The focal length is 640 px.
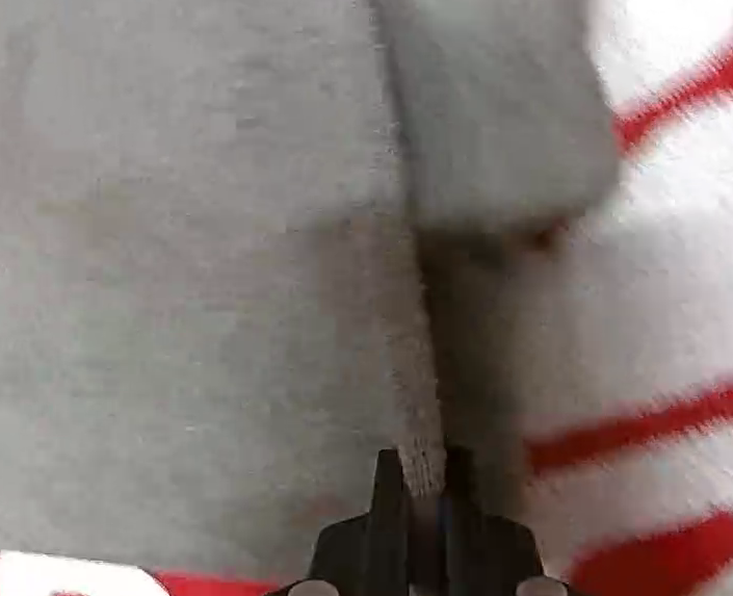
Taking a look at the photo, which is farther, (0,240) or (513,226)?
(0,240)

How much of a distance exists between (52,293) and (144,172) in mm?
47

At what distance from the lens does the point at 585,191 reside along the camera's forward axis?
130 mm

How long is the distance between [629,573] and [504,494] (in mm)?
34

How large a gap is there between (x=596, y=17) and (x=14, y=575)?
26.2 cm

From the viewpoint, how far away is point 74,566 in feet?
0.608

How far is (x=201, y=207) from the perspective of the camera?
16.0 centimetres

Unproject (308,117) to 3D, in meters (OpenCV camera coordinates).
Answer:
(-0.015, -0.044, 0.151)

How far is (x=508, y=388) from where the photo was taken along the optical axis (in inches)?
5.43

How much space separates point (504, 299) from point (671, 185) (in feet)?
0.147

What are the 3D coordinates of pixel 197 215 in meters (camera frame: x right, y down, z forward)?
(-0.044, -0.021, 0.160)

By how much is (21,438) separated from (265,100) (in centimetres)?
13.2

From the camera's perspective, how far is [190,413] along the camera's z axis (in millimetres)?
161

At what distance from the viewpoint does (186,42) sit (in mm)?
166

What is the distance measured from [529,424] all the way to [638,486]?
0.028 m

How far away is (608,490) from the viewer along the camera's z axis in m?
0.128

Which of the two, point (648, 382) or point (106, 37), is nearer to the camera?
point (648, 382)

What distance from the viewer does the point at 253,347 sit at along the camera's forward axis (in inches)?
6.04

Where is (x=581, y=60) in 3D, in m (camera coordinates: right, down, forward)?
(0.047, -0.054, 0.132)

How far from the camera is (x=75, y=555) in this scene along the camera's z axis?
0.183m
